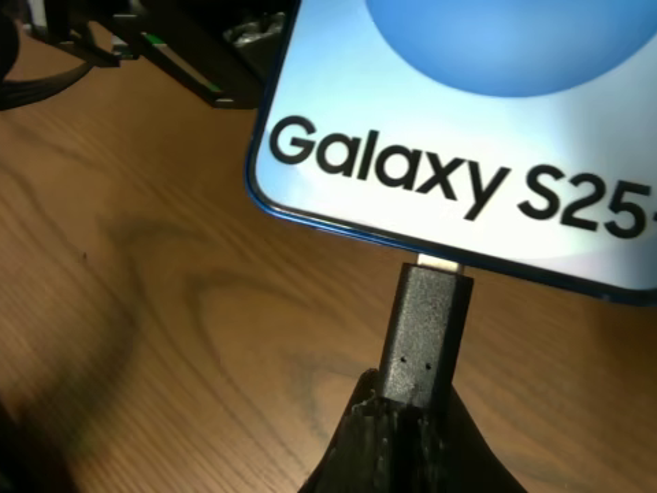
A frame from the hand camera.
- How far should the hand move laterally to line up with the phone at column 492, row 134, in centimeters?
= right by 1.6
